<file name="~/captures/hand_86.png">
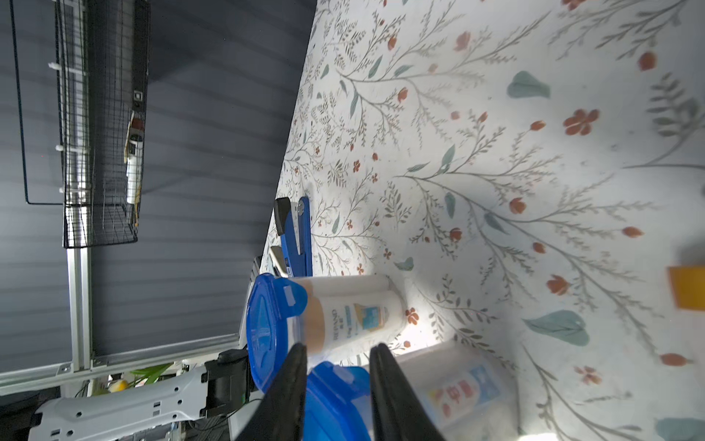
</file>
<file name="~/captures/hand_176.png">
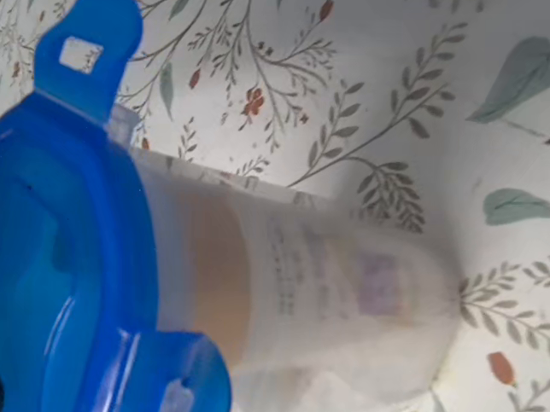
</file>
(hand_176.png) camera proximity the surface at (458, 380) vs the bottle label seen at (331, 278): the bottle label seen at (331, 278)
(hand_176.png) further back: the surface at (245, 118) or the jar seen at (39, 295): the surface at (245, 118)
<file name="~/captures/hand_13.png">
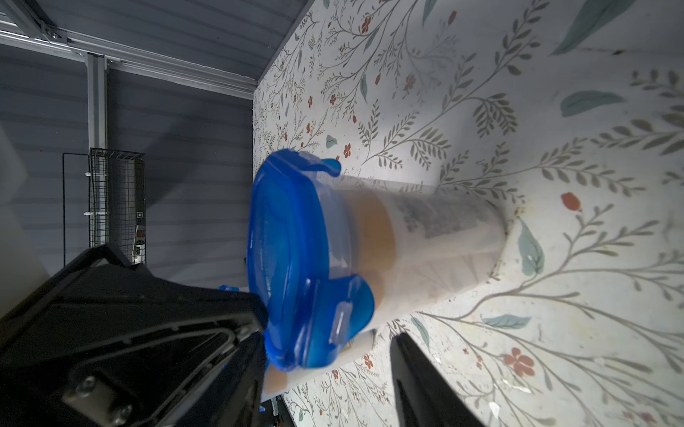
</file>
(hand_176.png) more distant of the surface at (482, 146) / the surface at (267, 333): the surface at (482, 146)
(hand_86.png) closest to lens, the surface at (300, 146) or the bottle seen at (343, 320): the bottle seen at (343, 320)
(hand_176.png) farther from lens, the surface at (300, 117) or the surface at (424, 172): the surface at (300, 117)
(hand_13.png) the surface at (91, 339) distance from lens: 3.2 inches
